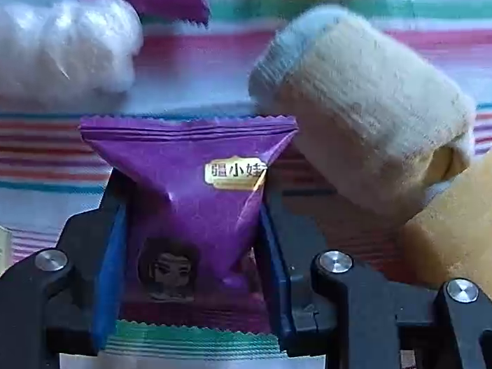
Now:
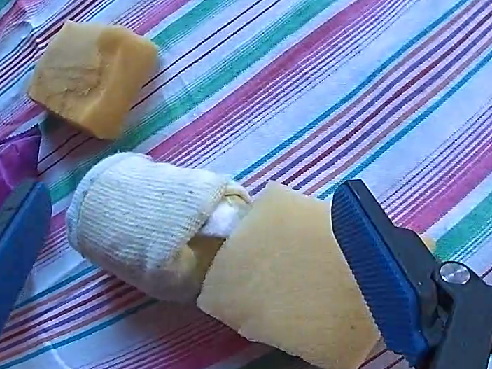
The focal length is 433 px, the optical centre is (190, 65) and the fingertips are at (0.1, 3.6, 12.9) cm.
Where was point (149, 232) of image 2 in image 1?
[407, 114]
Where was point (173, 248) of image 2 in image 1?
[430, 145]
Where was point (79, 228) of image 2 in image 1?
[300, 65]
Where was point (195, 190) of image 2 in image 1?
[461, 97]
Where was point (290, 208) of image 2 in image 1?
out of view
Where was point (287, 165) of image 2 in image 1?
[481, 126]
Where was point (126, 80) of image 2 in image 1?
out of view
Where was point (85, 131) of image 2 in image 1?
out of view
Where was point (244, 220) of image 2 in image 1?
[484, 156]
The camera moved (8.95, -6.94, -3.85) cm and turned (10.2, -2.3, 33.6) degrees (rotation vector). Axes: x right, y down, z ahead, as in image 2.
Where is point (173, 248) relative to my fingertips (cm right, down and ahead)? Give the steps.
Match in image 1: (430, 145)
Lens distortion: too large to triangulate
Depth by eye ≈ 14.7 cm
Right of the camera ≈ -0.6 cm
Down from the camera ≈ 6.7 cm
Offset = (right, down, depth) - fingertips = (-0.6, 6.7, 14.7) - (0.1, 3.6, 12.9) = (-0.7, 3.1, 1.8) cm
Between the fingers? no
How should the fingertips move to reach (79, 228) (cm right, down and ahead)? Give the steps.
Match in image 1: (300, 65)
Lens distortion: significant, but it mostly cancels in the depth
Corrected for the turn = (300, 65) rotated by (-10.2, 2.3, -33.6) degrees = (321, 72)
Disparity in x = 321 - 79 = 242 px
Pixels from centre = 321 - 190 = 131 px
Depth = (focal length × move right - pixels from centre × move ahead) / disparity = (433 × 8.95 - 131 × (-3.85)) / 242 = (3875.35 - (-504.35)) / 242 = 4379.7 / 242 = 18.1 cm
Right of the camera ≈ -5.0 cm
Down from the camera ≈ 7.4 cm
Offset = (right, down, depth) - fingertips = (-5.0, 7.4, 18.1) - (0.1, 3.6, 12.9) = (-5.1, 3.8, 5.2) cm
Between the fingers? no
